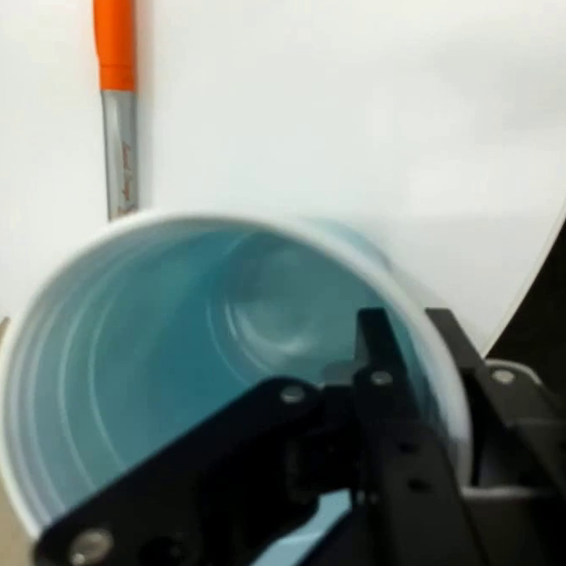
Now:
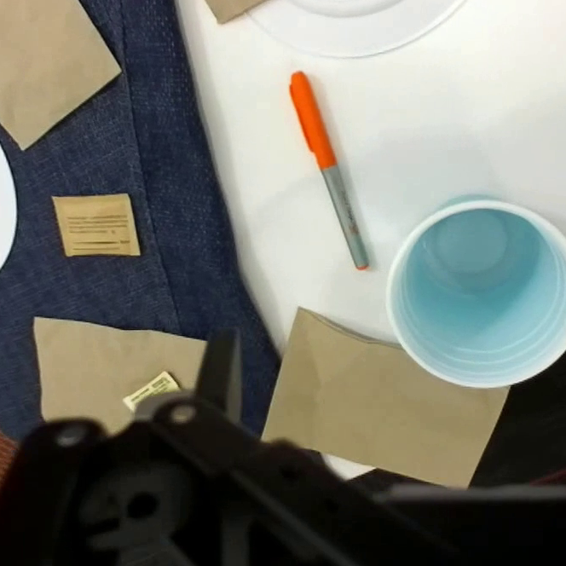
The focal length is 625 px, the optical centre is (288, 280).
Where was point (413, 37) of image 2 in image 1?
out of view
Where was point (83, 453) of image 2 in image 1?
on the gripper
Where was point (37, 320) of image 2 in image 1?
out of view
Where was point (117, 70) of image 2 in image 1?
out of view
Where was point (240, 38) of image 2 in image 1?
out of view
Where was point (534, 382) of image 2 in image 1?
hidden
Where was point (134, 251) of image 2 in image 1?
out of view
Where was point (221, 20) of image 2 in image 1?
out of view
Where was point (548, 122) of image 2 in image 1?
[497, 144]
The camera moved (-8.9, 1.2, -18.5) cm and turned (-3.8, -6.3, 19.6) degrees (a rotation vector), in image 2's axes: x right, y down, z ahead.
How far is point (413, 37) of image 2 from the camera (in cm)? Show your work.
Match in image 1: out of view, so can't triangulate
Estimated depth ≈ 38.5 cm
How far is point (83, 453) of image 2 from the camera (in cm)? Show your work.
Match in image 1: it moves with the camera, so can't triangulate
Estimated depth ≈ 10.2 cm
